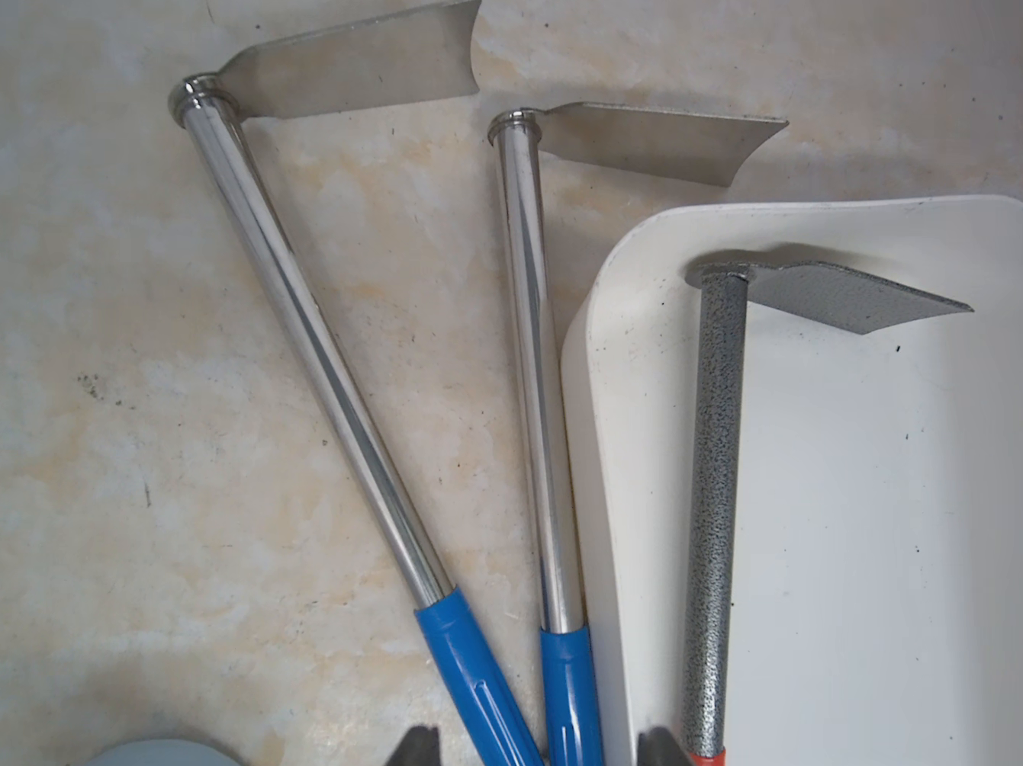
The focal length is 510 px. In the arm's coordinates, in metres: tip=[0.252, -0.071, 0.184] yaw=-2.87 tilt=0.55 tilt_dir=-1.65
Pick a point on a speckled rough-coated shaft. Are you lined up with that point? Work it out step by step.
Speckled rough-coated shaft: at (722, 283)
Spot straight below the gripper: (447, 559)
Gap right in the picture: about 0.127 m
Gap up in the picture: about 0.127 m
Picture right, in the arm's axes = (cos(yaw), sin(yaw)) = (cos(-2.87), sin(-2.87)) = (-0.963, -0.268)
Picture up, in the arm's axes = (-sin(yaw), cos(yaw)) = (0.268, -0.963)
Move = gap right * picture right + gap up * picture up = 0.127 * (-0.963, -0.268) + 0.127 * (0.268, -0.963) = (-0.088, -0.156) m
Goal = tip + move = (0.252, -0.071) + (-0.088, -0.156) = (0.164, -0.227) m
Length of the move = sqrt((-0.088)^2 + (-0.156)^2) = 0.179 m
Lined up (within 0.02 m)? 0.179 >= 0.02, so no
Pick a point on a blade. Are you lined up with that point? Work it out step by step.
Blade: at (397, 58)
Spot straight below the gripper: (447, 559)
Gap right in the picture: about -0.026 m
Gap up in the picture: about 0.220 m
Picture right, in the arm's axes = (cos(yaw), sin(yaw)) = (cos(-2.87), sin(-2.87)) = (-0.963, -0.268)
Picture up, in the arm's axes = (-sin(yaw), cos(yaw)) = (0.268, -0.963)
Move = gap right * picture right + gap up * picture up = -0.026 * (-0.963, -0.268) + 0.220 * (0.268, -0.963) = (0.084, -0.205) m
Goal = tip + move = (0.252, -0.071) + (0.084, -0.205) = (0.336, -0.276) m
Length of the move = sqrt(0.084^2 + (-0.205)^2) = 0.222 m
Lined up (within 0.02 m)? 0.222 >= 0.02, so no
